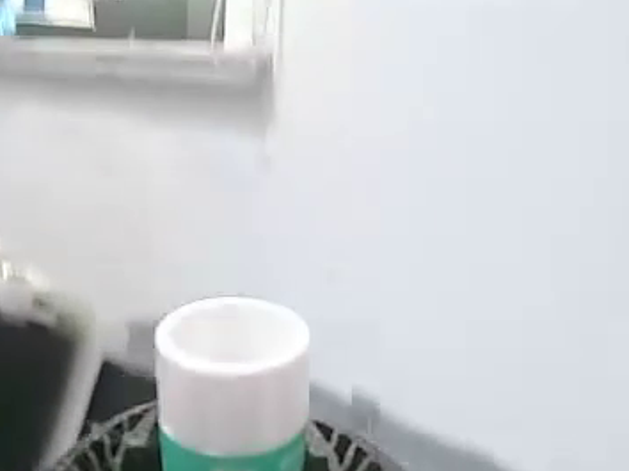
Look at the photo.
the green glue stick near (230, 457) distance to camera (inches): 4.2
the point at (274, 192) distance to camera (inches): 27.6
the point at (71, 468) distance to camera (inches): 4.1
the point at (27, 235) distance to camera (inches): 40.1
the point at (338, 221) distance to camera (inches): 25.6
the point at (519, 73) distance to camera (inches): 21.5
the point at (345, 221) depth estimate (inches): 25.3
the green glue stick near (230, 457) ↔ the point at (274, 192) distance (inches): 23.6
